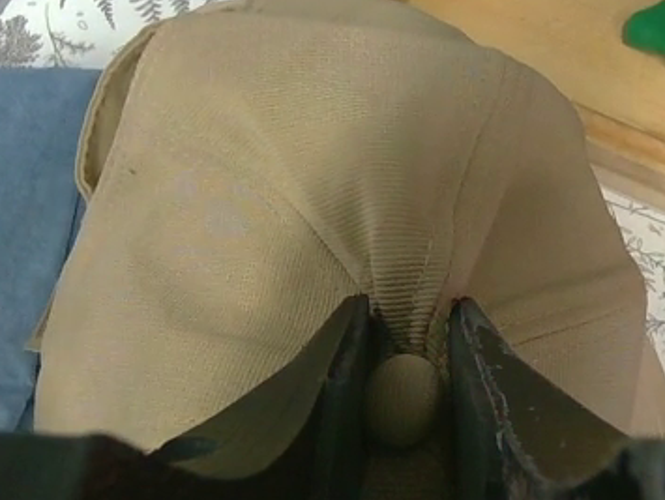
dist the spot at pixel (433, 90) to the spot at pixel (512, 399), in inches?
3.5 in

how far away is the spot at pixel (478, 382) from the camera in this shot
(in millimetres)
97 mm

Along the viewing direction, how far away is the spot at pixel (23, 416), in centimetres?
39.2 cm

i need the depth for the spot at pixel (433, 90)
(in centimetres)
16.2 cm

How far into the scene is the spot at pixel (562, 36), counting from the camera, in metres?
0.404 m

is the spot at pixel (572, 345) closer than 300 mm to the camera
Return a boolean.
true

